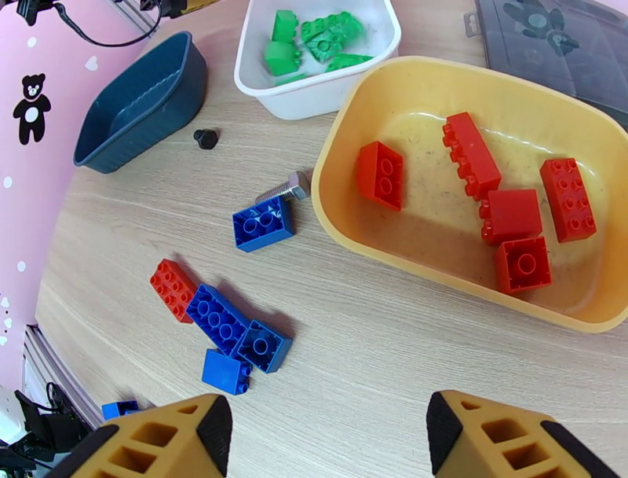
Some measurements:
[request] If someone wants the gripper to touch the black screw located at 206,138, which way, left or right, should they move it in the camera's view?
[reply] left
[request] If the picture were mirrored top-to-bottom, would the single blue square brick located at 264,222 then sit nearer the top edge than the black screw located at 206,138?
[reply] yes
